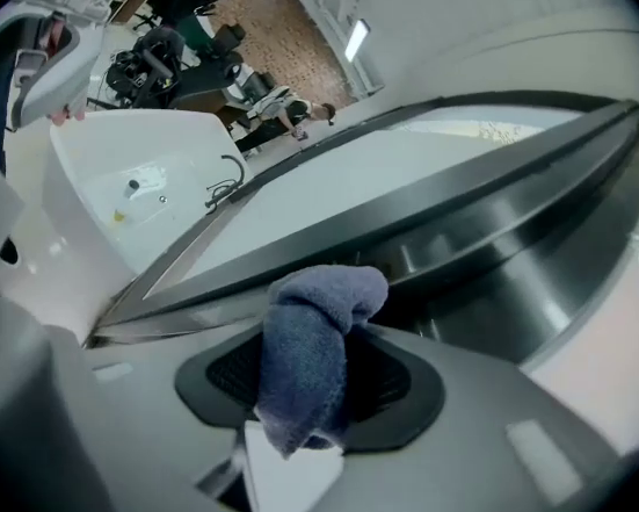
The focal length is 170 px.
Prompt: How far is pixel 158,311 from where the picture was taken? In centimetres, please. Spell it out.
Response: Twenty-five centimetres

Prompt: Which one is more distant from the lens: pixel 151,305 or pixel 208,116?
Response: Pixel 208,116

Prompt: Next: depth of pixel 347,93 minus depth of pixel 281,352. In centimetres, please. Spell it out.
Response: Two hundred sixty-one centimetres

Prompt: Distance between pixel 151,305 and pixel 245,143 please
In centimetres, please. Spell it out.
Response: Two hundred eight centimetres

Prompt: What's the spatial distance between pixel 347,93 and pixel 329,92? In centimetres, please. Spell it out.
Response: Thirty-six centimetres

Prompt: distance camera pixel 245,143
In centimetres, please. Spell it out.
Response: One hundred seventy centimetres

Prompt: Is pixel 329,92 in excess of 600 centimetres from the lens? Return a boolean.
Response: False

